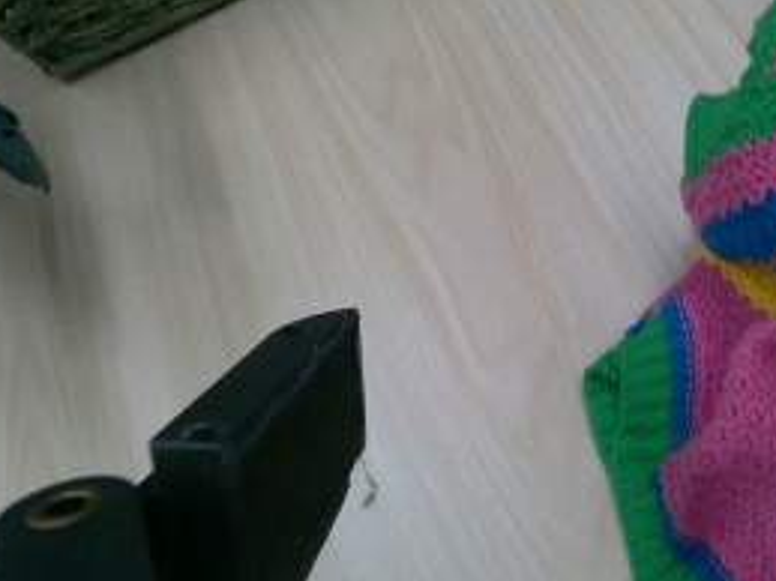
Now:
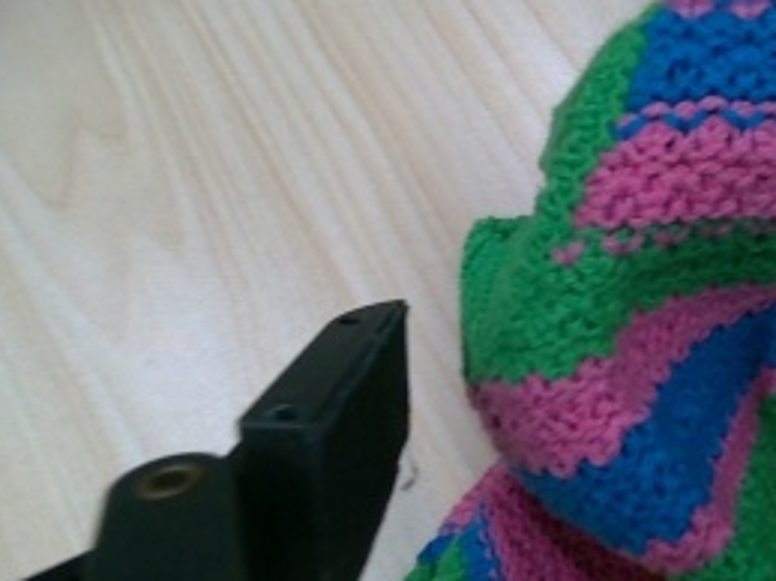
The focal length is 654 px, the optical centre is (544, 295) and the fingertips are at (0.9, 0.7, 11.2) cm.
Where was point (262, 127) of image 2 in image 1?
[521, 73]
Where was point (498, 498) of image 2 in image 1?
[689, 283]
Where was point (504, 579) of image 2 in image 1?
[691, 331]
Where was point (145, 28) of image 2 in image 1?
[443, 12]
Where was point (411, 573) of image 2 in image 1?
[624, 340]
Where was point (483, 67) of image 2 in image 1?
[676, 38]
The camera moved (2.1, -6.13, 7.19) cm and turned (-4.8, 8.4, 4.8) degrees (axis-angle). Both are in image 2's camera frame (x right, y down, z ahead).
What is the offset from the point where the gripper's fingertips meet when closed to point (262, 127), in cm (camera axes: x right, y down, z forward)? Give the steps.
In image 1: (521, 73)
Lens distortion: small
Without the rotation = (521, 73) rotated by (4.8, -8.4, -4.8) degrees = (399, 12)
Shift in x = 399 - 262 = 137 px
Pixels from centre = 399 - 544 = -145 px
Depth = (focal length * move right - pixels from centre * move ahead) / shift = (654 * 2.1 - (-145) * 7.19) / 137 = (1373.4 - (-1042.55)) / 137 = 2415.95 / 137 = 17.6 cm
Right of the camera = (x - centre x) * depth / focal length = (262 - 544) * 17.6 / 654 = -7.6 cm
Down from the camera = (y - centre y) * depth / focal length = (127 - 295) * 17.6 / 654 = -4.5 cm
Offset = (right, down, depth) - fingertips = (-7.6, -4.5, 17.6) - (0.9, 0.7, 11.2) = (-8.5, -5.2, 6.4) cm
Would closing now pinch that exact spot? no
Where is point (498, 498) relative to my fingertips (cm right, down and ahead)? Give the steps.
In image 1: (689, 283)
Lens distortion: small
Without the rotation = (689, 283) rotated by (4.8, -8.4, -4.8) degrees = (588, 221)
Shift in y = 221 - 498 = -277 px
Pixels from centre = 221 - 295 = -74 px
Depth = (focal length * move down - pixels from centre * move ahead) / shift = (654 * (-6.13) - (-74) * 7.19) / (-277) = (-4009.02 - (-532.06)) / (-277) = -3476.96 / (-277) = 12.6 cm
Right of the camera = (x - centre x) * depth / focal length = (498 - 544) * 12.6 / 654 = -0.9 cm
Down from the camera = (y - centre y) * depth / focal length = (498 - 295) * 12.6 / 654 = 3.9 cm
Offset = (right, down, depth) - fingertips = (-0.9, 3.9, 12.6) - (0.9, 0.7, 11.2) = (-1.8, 3.2, 1.4) cm
Would closing now pinch that exact spot? no
